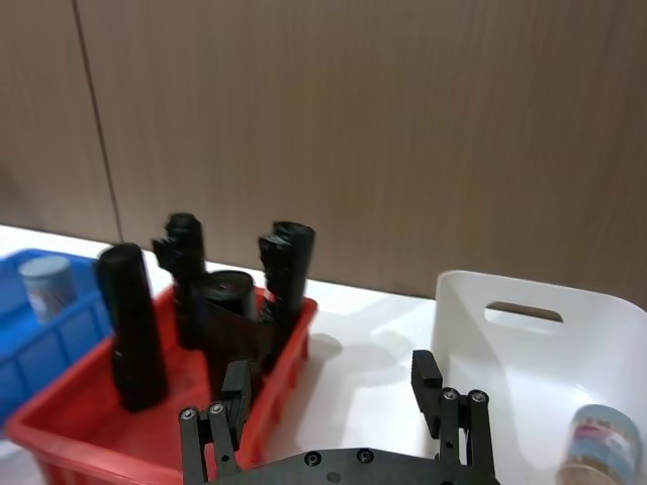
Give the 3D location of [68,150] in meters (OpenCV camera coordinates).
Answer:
(-0.428, -0.157, 0.665)

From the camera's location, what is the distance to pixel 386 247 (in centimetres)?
58.5

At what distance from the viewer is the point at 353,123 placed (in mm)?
527

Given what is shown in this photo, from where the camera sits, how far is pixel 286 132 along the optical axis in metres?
0.56

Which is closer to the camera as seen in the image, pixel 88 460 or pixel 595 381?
pixel 88 460

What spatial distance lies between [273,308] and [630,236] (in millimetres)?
445

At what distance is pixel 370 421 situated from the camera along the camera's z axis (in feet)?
1.29

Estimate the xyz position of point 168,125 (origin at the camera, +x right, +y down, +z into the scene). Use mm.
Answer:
(-233, -177, 600)

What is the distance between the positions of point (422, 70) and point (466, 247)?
0.790 ft

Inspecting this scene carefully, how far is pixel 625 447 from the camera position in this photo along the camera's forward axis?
1.061 feet

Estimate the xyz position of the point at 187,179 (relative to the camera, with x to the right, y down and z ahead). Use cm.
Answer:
(-21.3, -10.1, 62.8)

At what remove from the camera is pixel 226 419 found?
134 millimetres

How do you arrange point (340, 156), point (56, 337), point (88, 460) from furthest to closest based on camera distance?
point (340, 156)
point (56, 337)
point (88, 460)

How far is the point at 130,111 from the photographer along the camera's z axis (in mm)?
608

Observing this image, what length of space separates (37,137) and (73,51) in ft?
0.57

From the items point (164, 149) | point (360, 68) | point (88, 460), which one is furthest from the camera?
point (164, 149)

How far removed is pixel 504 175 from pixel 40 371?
0.56 m

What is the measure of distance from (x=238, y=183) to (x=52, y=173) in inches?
14.12

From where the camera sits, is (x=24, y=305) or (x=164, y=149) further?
(x=164, y=149)

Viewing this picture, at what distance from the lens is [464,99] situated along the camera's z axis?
479mm

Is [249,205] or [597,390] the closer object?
[597,390]

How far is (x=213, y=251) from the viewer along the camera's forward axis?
0.67 metres

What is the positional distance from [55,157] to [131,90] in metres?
0.21
